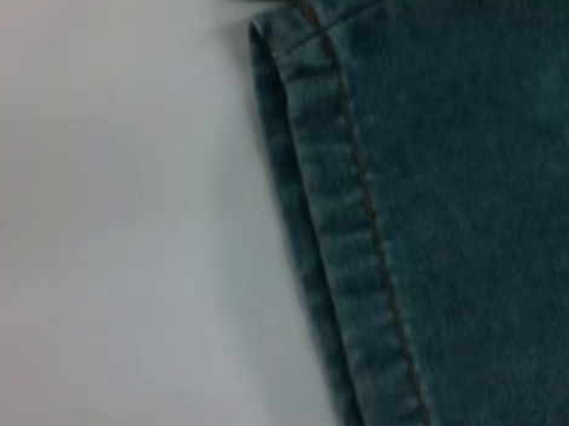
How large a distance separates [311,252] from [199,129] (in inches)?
1.92

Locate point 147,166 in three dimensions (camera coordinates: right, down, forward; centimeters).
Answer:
(-4.0, -1.4, 21.6)

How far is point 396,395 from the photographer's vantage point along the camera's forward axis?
0.208m

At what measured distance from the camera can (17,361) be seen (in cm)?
21.7

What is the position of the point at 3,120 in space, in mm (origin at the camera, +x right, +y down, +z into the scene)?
(-82, -27, 218)

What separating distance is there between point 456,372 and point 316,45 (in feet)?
0.329

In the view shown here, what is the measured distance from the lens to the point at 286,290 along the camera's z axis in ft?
0.700

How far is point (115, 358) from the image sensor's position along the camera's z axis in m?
0.215

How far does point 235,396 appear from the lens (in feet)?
0.695

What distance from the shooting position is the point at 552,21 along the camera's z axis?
205mm

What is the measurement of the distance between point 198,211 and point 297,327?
0.044 m

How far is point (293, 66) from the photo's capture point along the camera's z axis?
0.210 meters

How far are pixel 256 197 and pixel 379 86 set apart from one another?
0.158 feet

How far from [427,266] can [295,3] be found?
8.4 cm

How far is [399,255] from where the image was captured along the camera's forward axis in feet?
0.680

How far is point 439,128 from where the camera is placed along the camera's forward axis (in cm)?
21.0

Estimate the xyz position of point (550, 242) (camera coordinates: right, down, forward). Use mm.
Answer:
(74, 8, 203)
